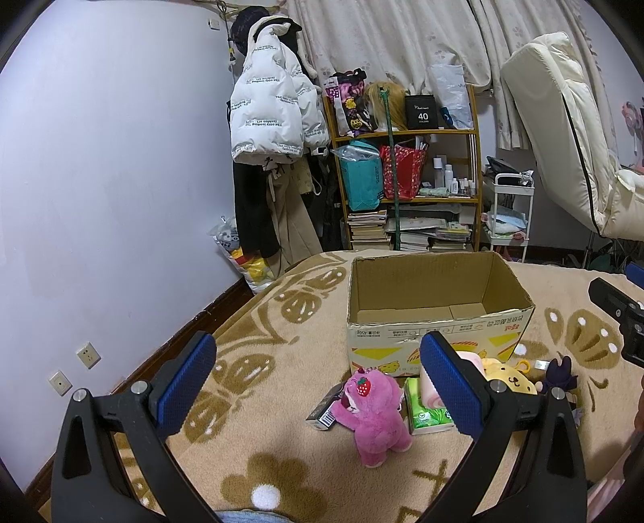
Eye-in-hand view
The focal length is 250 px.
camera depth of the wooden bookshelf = 105.8 cm
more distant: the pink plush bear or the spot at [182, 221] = the spot at [182, 221]
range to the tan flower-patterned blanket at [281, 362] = 37.4 cm
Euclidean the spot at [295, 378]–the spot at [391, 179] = 99.4 cm
